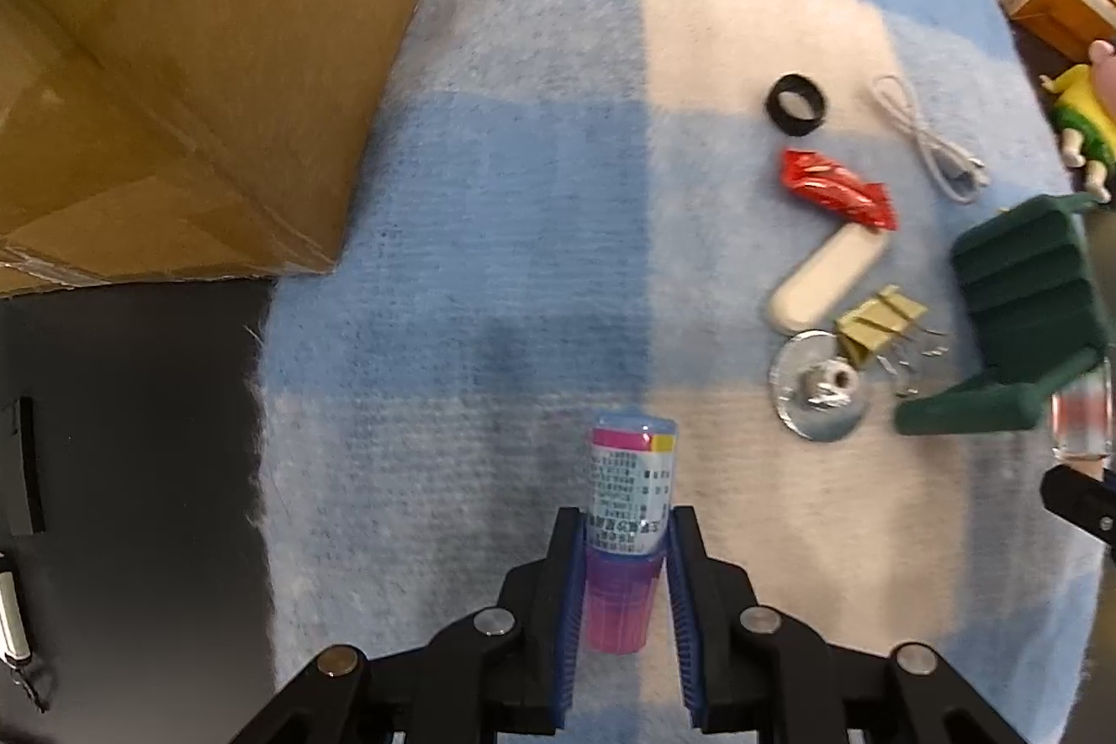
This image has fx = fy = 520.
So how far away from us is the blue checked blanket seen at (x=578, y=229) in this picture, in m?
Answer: Close to 0.160 metres.
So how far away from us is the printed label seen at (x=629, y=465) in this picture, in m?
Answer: Close to 0.108 metres.
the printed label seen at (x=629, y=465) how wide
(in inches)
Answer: Somewhere near 0.7 inches.
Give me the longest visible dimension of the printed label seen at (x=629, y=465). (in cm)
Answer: About 2.7 centimetres, I think.
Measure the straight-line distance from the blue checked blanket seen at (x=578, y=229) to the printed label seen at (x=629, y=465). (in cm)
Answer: I'd say 8.6 centimetres.
